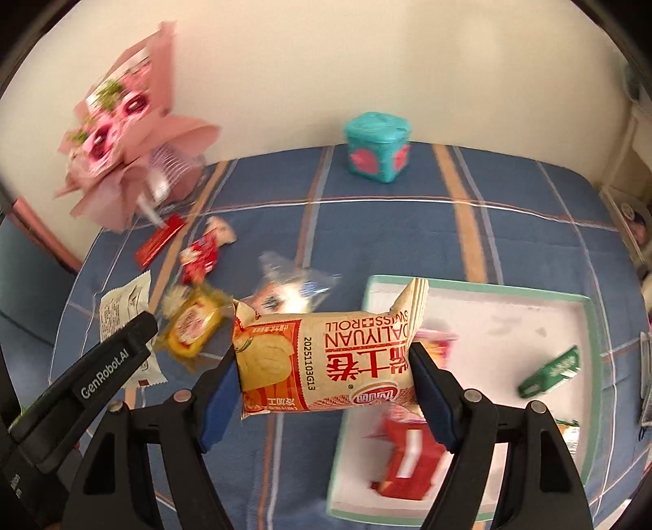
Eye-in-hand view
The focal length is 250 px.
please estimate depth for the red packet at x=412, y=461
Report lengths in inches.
Around 5.6in.
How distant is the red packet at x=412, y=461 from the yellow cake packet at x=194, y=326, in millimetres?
Around 239mm.
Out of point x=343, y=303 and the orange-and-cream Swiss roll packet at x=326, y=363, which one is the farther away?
Point x=343, y=303.
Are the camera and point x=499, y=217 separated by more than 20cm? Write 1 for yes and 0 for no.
1
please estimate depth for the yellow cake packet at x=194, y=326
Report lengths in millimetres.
Around 234mm.
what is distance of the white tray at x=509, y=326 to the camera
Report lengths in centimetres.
Around 21.4cm.
